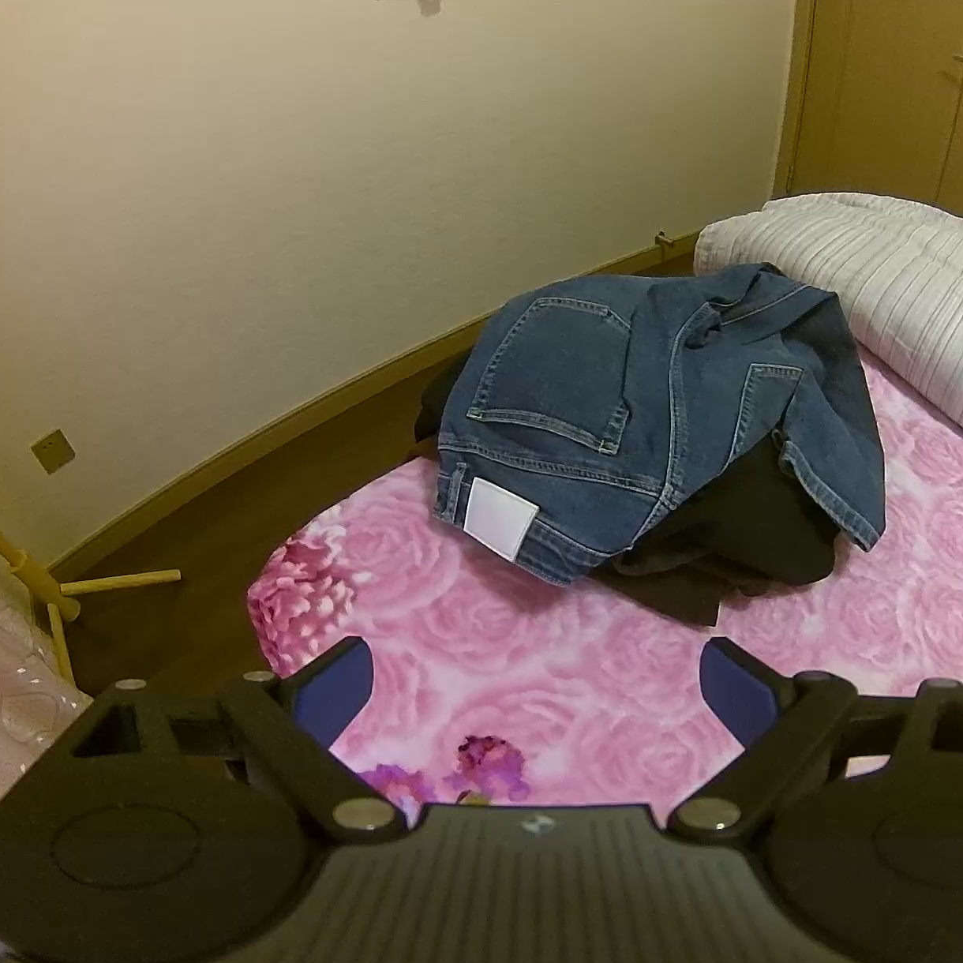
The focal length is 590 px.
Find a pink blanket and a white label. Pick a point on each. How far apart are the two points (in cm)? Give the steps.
Pink blanket: at (515, 688), depth: about 41.3 cm
White label: at (497, 517), depth: about 43.9 cm
Difference across the image: about 12.4 cm
Depth difference = 43.9 - 41.3 = 2.6 cm
Total distance = sqrt(difference across the image^2 + depth difference^2) = sqrt(12.4^2 + 2.6^2) = 12.7 cm
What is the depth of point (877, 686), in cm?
39.7
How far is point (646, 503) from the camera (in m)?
0.402
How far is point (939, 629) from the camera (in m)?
0.423
